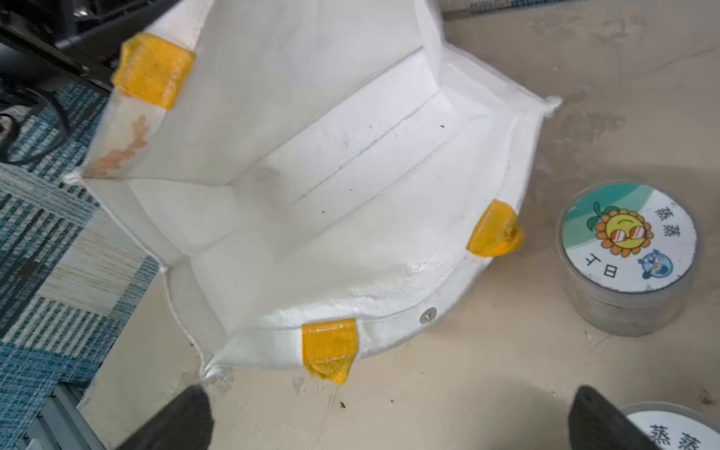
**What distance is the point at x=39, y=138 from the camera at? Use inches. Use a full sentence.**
The camera sees the point at x=39, y=138 at a depth of 22.6 in.

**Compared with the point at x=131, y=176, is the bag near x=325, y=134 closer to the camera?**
No

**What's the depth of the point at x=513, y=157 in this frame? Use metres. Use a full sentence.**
The depth of the point at x=513, y=157 is 0.208 m.

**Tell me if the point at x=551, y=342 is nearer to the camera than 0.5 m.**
Yes

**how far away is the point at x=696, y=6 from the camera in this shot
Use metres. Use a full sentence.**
From where the picture was taken, the point at x=696, y=6 is about 0.358 m away.

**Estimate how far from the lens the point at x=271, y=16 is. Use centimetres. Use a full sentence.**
From the viewpoint of this photo, the point at x=271, y=16 is 28.1 cm away.

